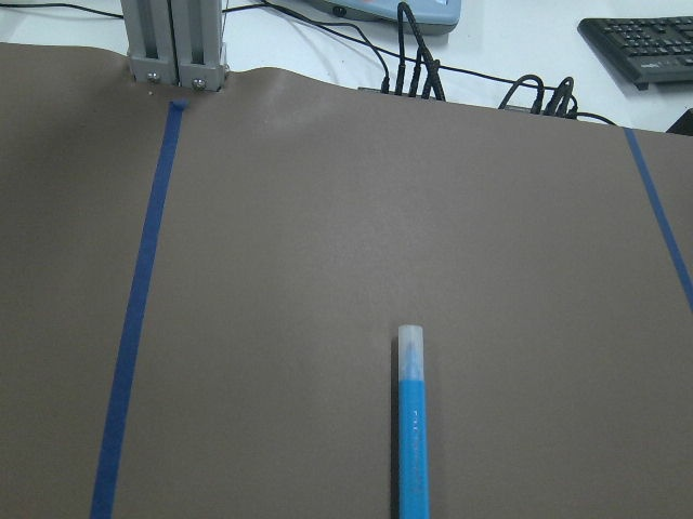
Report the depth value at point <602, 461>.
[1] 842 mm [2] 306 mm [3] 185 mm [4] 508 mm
[2]

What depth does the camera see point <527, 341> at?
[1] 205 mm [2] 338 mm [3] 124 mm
[2]

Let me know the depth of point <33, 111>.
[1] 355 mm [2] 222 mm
[1]

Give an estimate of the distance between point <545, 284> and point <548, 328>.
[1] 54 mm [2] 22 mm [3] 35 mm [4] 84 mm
[3]

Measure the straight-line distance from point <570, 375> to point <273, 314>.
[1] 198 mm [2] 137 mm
[1]

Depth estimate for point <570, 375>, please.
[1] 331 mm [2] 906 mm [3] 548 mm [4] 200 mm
[1]

